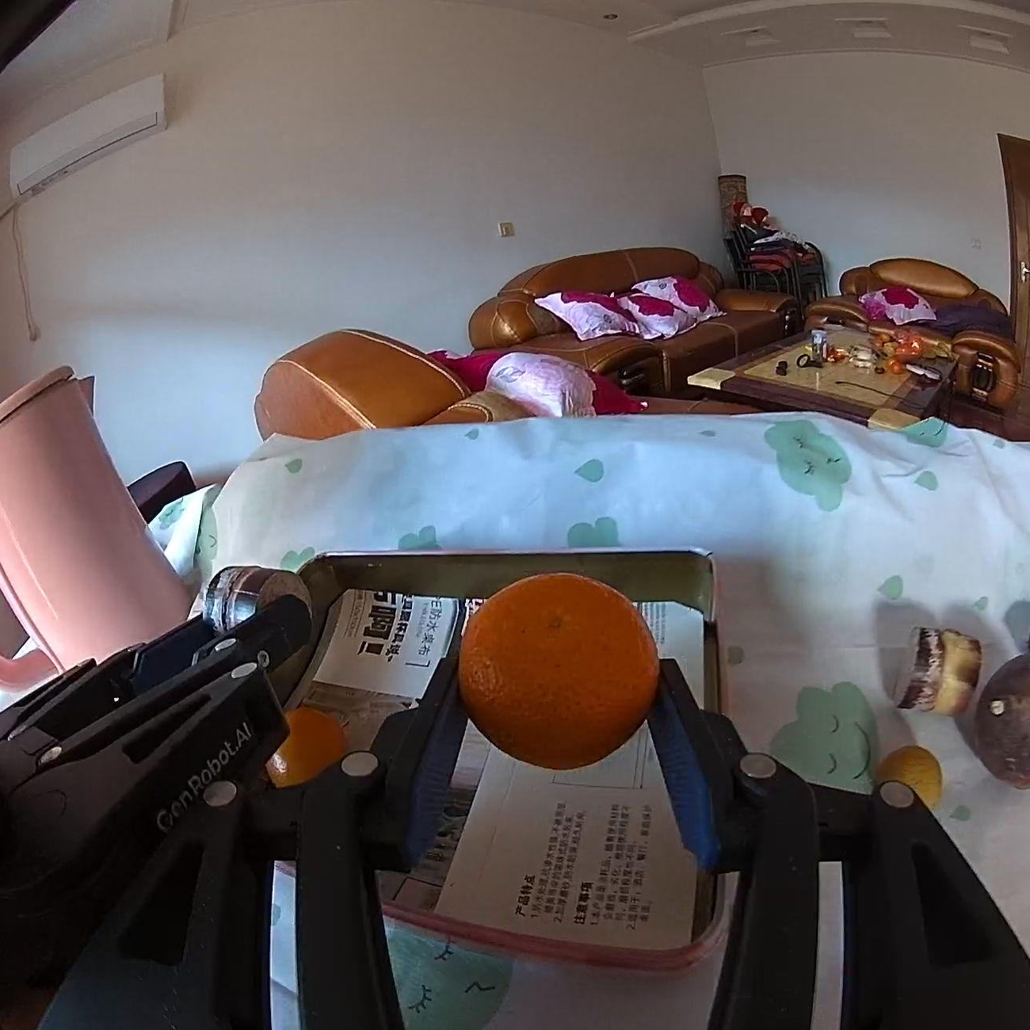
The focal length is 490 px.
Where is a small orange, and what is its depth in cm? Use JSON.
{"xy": [558, 659], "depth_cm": 10.4}
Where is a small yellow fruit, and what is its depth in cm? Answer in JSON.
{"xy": [911, 763], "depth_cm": 11.6}
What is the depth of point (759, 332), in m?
2.59
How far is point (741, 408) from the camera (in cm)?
139.9
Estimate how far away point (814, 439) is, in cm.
22.6
